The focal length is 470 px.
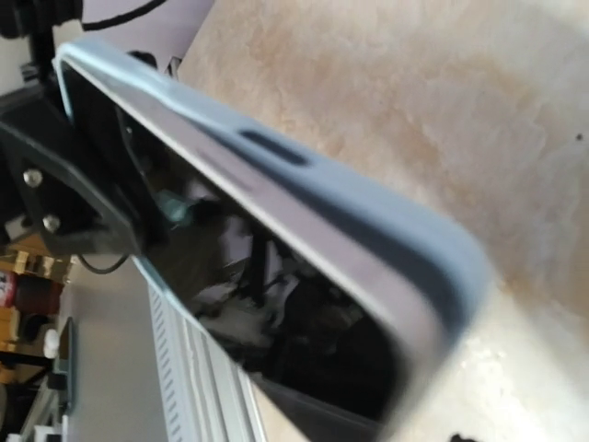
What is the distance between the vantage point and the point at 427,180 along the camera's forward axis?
0.741 feet

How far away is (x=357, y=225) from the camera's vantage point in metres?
0.076

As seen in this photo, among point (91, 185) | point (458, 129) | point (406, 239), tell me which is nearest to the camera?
point (406, 239)

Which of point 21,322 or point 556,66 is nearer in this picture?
point 556,66

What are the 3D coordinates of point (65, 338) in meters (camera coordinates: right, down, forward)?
(-0.372, 0.194, 0.722)

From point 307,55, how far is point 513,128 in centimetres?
19.5

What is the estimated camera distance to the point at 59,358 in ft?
2.416

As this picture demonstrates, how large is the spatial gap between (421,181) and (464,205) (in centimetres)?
3.0

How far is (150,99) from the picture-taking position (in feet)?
0.338

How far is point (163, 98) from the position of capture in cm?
10.3

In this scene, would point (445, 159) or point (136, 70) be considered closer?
point (136, 70)

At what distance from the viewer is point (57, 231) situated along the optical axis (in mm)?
174

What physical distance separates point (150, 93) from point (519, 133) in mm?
157

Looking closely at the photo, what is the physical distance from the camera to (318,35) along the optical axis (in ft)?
1.119

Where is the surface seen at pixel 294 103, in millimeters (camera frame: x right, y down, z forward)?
(4, -88, 344)

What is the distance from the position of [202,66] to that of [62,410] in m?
0.546

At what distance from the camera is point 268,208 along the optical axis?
2.99 inches

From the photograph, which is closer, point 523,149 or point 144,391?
point 523,149

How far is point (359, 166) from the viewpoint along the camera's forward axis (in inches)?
10.63

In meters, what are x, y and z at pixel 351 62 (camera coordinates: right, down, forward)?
(0.040, -0.105, 0.300)

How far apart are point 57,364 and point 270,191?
2.681ft

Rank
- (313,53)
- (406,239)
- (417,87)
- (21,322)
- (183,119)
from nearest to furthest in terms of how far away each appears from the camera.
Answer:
(406,239) → (183,119) → (417,87) → (313,53) → (21,322)

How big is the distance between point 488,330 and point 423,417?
4.9 cm
